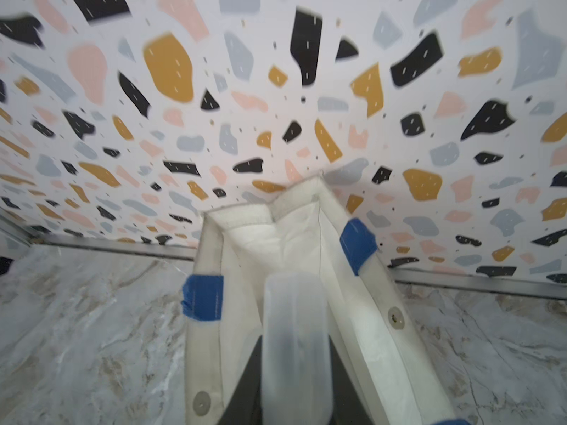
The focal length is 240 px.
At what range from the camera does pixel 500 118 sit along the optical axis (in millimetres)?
224

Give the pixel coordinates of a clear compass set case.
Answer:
(294,324)

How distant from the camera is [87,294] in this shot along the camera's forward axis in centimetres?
49.1

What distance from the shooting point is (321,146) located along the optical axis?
0.292 m

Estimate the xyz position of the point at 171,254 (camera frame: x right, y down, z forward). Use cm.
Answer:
(-23.8, 8.3, 52.3)

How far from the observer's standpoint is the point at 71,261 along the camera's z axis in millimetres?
549

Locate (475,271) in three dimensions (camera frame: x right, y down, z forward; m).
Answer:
(0.341, 0.097, 0.405)

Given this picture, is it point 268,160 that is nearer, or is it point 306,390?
point 306,390

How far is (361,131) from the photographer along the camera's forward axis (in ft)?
0.876

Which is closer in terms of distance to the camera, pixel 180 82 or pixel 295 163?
pixel 180 82

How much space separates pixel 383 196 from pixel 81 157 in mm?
468

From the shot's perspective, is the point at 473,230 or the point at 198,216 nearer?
the point at 473,230

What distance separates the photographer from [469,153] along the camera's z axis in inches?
10.13

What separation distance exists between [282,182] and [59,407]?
463 millimetres

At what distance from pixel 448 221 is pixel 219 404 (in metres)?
0.350

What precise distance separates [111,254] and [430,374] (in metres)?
0.615

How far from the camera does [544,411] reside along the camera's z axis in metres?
0.286

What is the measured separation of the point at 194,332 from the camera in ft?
0.672
